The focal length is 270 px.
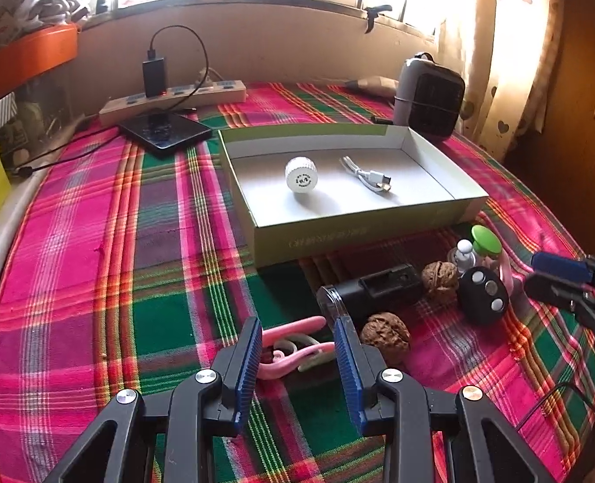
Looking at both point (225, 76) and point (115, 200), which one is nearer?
point (115, 200)

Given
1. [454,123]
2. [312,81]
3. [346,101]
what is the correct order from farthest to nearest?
[312,81], [346,101], [454,123]

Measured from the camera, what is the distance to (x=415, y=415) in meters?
0.056

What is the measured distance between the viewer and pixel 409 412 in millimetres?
58

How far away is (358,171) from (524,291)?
0.204 metres

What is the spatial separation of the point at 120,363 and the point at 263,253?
11.0 cm

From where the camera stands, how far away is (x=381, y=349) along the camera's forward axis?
12.4cm

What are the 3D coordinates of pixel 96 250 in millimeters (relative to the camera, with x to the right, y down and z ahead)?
(-154, 5, 166)

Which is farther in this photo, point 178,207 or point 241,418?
point 178,207

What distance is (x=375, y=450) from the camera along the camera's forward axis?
10.2 cm

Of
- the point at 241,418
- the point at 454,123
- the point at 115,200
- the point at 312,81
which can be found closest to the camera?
the point at 241,418

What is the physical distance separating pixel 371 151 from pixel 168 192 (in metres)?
0.234

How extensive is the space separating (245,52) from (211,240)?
506 millimetres

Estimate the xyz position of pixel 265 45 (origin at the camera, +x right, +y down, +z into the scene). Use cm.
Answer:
(-6.9, -43.4, 48.0)

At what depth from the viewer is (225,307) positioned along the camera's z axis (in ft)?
0.498

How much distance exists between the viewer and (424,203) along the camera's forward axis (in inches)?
7.42

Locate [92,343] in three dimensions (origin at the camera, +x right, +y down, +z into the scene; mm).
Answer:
(-123, 59, 119)

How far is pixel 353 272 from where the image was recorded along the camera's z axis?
0.181 m

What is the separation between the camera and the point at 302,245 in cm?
17.2

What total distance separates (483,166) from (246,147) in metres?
0.394

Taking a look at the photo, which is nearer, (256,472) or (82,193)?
(256,472)

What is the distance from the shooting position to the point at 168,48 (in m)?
0.404

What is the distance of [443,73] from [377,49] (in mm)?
354
